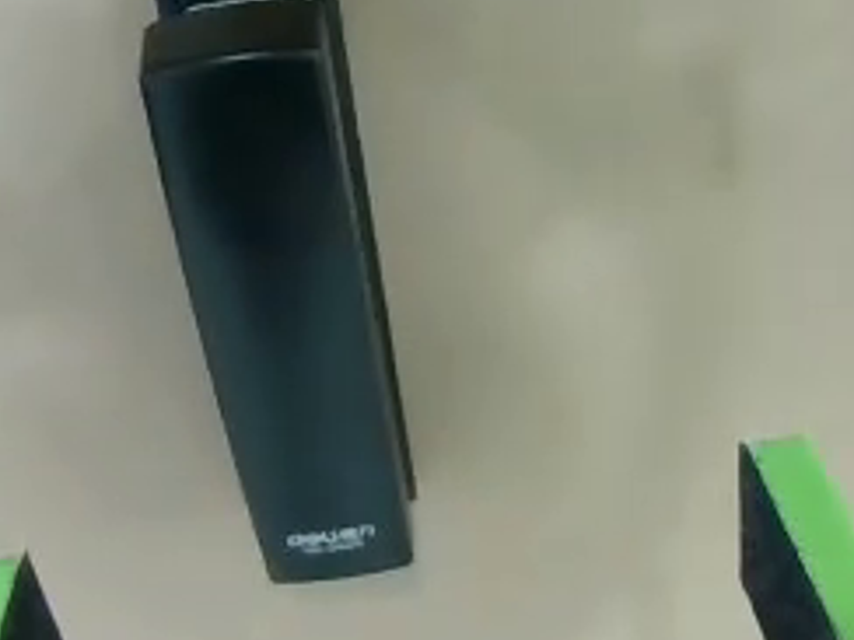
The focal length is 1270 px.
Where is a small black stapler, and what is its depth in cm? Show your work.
Location: (281, 264)
Edges: (184, 272), (374, 242)
Size in pixels = √((374 − 184)² + (272 − 242)²) = 192 px
True size ≈ 3.0 cm
Depth = focal length × true size ÷ size in pixels = 1270 × 3.0 ÷ 192 = 19.8 cm
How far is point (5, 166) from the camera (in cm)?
24.1
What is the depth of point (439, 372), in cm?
25.6
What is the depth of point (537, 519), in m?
0.268
